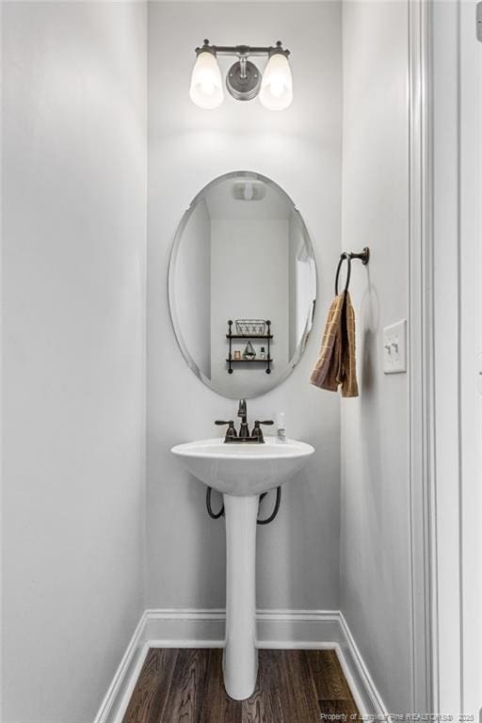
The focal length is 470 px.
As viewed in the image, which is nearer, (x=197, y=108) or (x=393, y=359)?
(x=393, y=359)

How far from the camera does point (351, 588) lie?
1.66m

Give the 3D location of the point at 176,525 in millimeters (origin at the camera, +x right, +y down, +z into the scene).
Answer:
(-254, 646, 1858)

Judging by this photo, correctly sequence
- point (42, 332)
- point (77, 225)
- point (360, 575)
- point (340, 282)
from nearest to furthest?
point (42, 332), point (77, 225), point (360, 575), point (340, 282)

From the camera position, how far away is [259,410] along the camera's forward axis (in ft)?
6.11

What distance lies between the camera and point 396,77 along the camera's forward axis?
3.93 feet

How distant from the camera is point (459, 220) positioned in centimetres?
97

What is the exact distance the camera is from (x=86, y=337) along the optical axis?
1.17 m

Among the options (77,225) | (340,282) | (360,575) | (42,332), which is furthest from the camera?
(340,282)

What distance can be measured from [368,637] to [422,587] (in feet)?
1.82

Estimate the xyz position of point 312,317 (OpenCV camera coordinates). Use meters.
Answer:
(0.28, -0.17, 1.87)

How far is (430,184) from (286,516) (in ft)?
4.37

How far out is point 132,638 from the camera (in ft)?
5.32

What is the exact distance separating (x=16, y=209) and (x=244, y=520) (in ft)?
3.88

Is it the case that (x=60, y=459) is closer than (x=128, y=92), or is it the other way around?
(x=60, y=459)

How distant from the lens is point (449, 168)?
97 cm

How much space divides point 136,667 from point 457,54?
1.98 m

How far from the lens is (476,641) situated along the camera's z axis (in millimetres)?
960

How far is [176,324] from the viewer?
1871 mm

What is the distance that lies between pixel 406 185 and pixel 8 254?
0.87 metres

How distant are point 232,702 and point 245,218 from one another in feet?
5.59

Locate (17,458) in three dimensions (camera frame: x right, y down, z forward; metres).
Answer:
(-0.39, 0.17, 0.83)

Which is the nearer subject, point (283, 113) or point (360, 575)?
point (360, 575)
